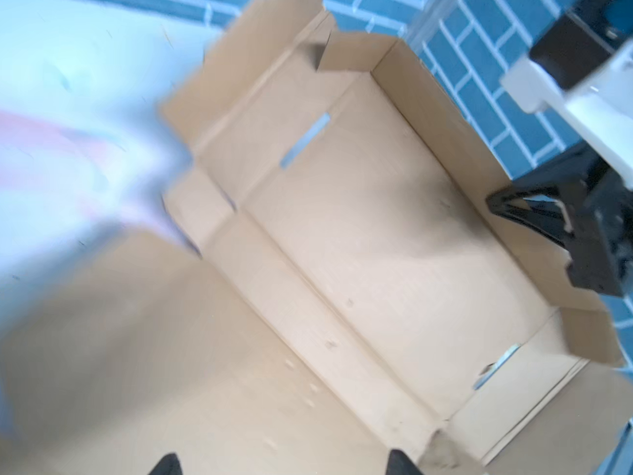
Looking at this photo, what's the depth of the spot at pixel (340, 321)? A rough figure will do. around 30 centimeters
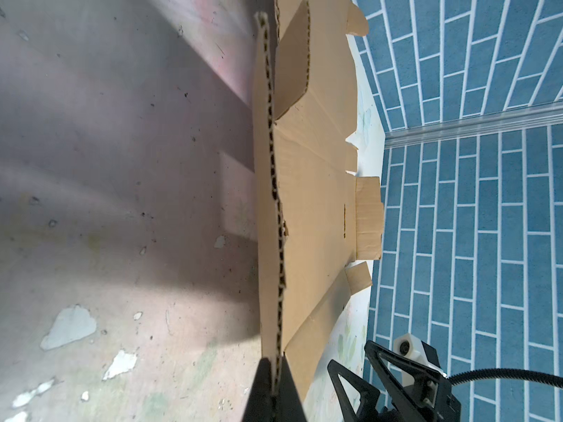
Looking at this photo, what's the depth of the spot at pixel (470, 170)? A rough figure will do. around 65 centimeters
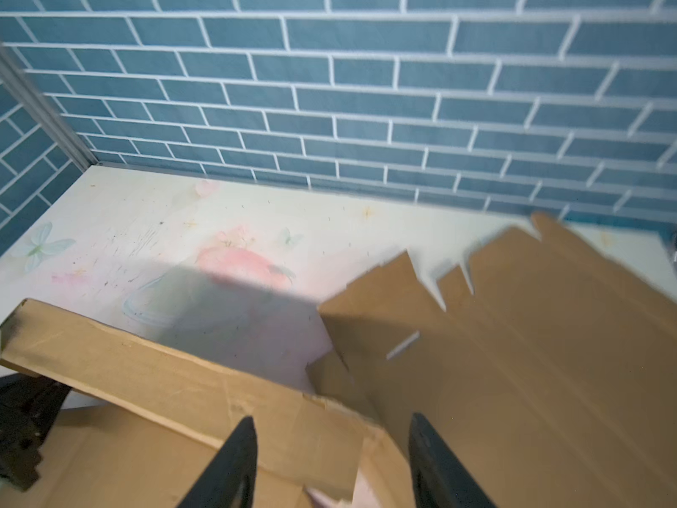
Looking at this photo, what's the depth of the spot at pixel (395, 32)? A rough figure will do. around 37 centimeters
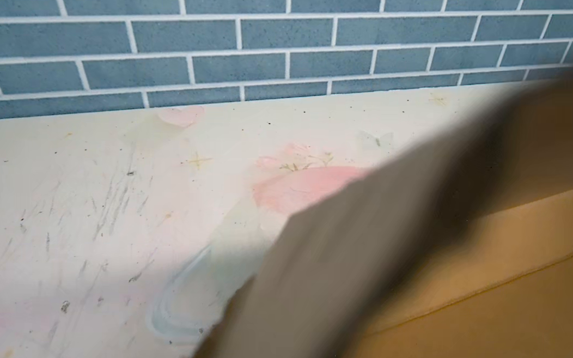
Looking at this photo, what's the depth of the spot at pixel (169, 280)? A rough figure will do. around 27 centimeters
